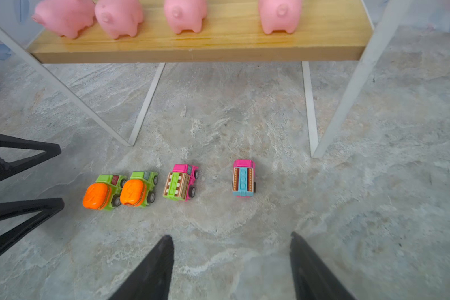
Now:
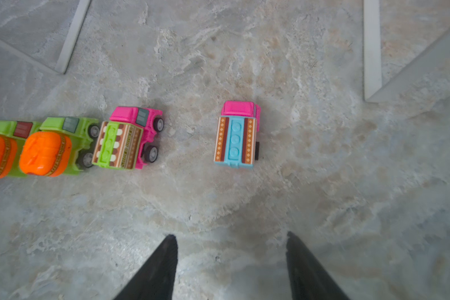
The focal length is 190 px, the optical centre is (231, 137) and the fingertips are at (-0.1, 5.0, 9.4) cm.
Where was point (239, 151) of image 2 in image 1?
[245, 186]
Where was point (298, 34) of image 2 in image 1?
[273, 122]
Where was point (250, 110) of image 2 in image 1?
[250, 164]
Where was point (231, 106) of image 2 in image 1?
[239, 162]
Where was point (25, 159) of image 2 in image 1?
[125, 195]
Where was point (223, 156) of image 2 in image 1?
[237, 188]
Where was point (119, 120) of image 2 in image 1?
[178, 171]
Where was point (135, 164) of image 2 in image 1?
[186, 196]
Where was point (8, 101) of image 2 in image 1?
[95, 164]
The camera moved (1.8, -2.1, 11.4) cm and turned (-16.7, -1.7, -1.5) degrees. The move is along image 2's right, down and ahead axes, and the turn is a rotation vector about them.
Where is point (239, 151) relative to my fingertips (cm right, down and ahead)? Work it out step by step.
Match in image 1: (245, 186)
Lens distortion: small, but non-square pixels can throw off triangulation
Estimated depth: about 11.6 cm
Right of the camera = (x - centre x) * depth / focal length = (239 - 231) * 11.6 / 190 = 0.5 cm
Down from the camera = (y - centre y) * depth / focal length = (151 - 137) * 11.6 / 190 = 0.9 cm
From the fingertips = (right, down, depth) - fingertips = (0.5, 0.9, 11.6) - (-0.1, 5.0, 9.4) = (0.6, -4.1, 2.2) cm
If I closed now, would that point be between the fingertips? no
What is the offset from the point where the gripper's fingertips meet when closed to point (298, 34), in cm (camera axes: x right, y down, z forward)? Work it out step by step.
Match in image 1: (273, 122)
Lens distortion: small, but non-square pixels can throw off triangulation
Estimated depth: about 16.6 cm
Right of the camera: about 5.8 cm
Down from the camera: about -8.4 cm
From the fingertips = (right, down, depth) - fingertips = (5.8, -8.4, 16.6) - (-0.1, 5.0, 9.4) = (5.9, -13.4, 7.2) cm
If I closed now, would that point be between the fingertips? no
